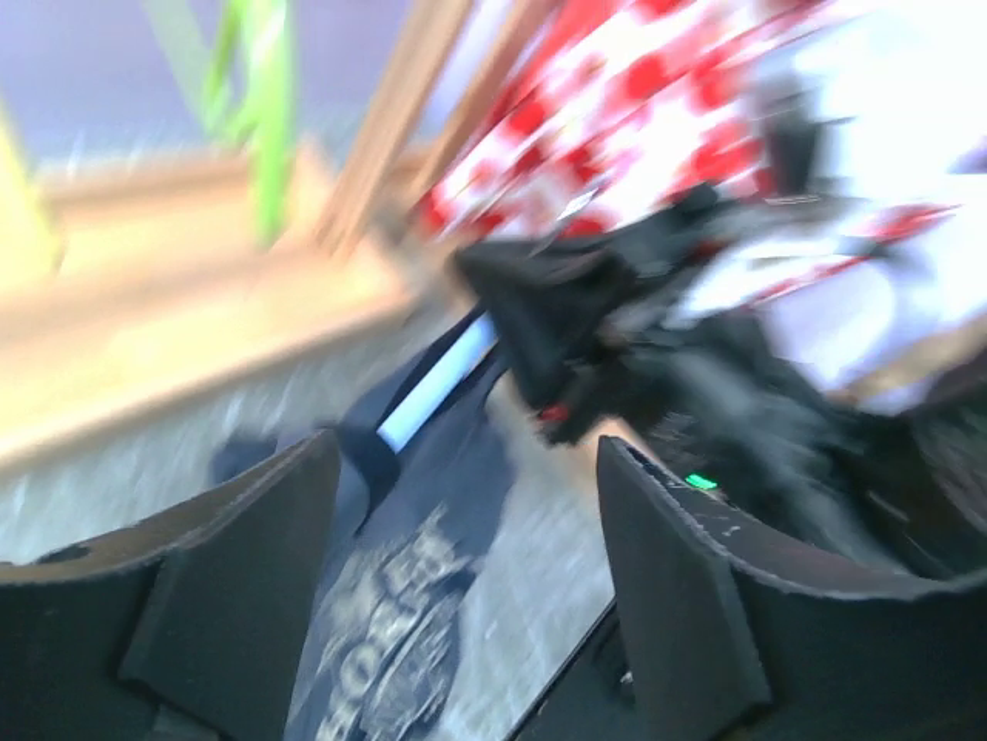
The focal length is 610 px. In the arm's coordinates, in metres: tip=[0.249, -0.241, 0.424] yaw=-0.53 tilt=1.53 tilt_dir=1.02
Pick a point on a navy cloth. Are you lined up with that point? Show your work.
Navy cloth: pixel (378, 664)
Going straight down, the gripper lands at: (216, 691)
Gap right in the picture ≈ 0.121 m
Gap up in the picture ≈ 0.031 m
Picture right, in the arm's axes = (cos(yaw), sin(yaw)) = (cos(-0.53), sin(-0.53)) = (0.863, -0.506)
Picture up, in the arm's axes = (-sin(yaw), cos(yaw)) = (0.506, 0.863)
Move = gap right · picture right + gap up · picture up = 0.121 · (0.863, -0.506) + 0.031 · (0.506, 0.863) = (0.120, -0.034) m
Target = tip + move = (0.249, -0.241) + (0.120, -0.034) = (0.369, -0.275) m
Length of the move = √(0.120² + (-0.034)²) = 0.125 m
Lined up (within 0.02 m)? 0.125 ≥ 0.02, so no
